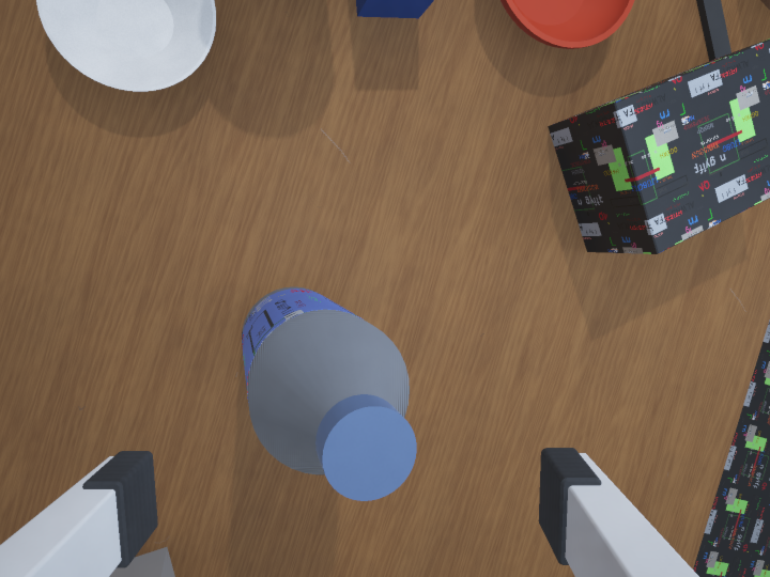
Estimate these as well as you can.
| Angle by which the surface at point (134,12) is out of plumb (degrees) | 90 |
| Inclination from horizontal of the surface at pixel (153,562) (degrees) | 90 |
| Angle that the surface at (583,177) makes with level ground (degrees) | 90 |
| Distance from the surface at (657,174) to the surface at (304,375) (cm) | 27.9 |
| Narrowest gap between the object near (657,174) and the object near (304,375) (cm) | 20.3 |
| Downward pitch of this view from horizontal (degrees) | 73 |
